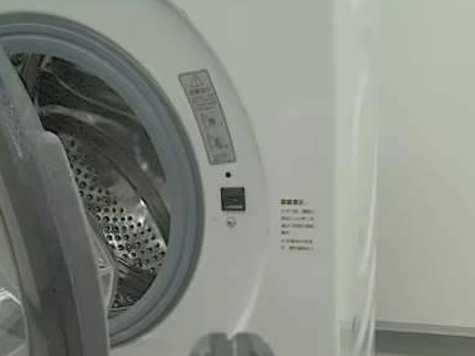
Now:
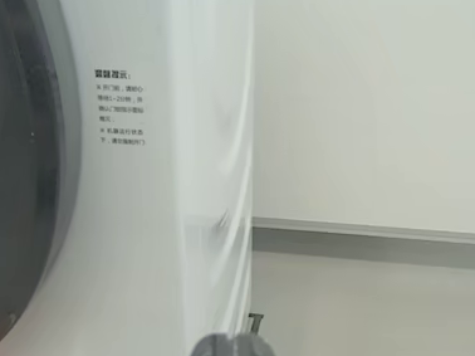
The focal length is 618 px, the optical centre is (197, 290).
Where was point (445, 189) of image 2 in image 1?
out of view
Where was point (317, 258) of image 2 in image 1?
out of view
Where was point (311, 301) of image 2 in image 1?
out of view
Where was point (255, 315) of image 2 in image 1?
out of view
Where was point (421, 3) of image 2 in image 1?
out of view
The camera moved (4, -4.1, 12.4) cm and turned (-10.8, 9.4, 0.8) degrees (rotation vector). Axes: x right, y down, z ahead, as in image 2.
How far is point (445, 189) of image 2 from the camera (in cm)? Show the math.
Same point in image 1: out of view, so can't triangulate
Depth by eye ~ 90.7 cm
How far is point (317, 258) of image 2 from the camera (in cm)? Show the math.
Same point in image 1: out of view, so can't triangulate
Depth by eye ~ 102.3 cm
